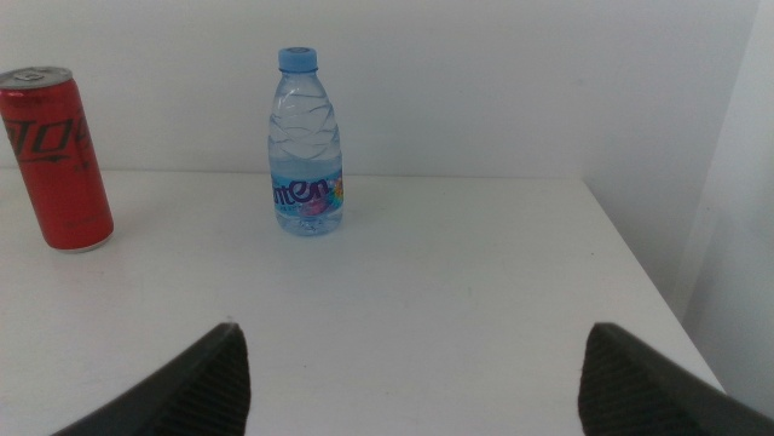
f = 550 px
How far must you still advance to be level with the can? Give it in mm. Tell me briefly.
Something like 330 mm.
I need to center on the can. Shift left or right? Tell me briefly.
Left, as far as I can tell.
